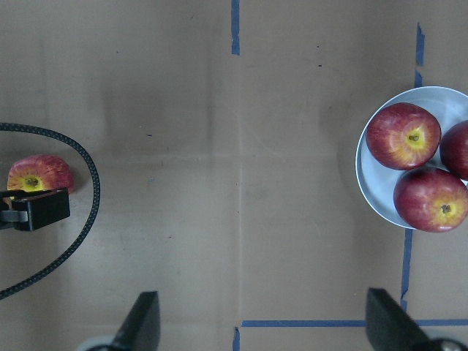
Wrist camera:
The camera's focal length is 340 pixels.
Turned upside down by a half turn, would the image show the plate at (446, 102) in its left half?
yes
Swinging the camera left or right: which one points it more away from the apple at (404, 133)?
left
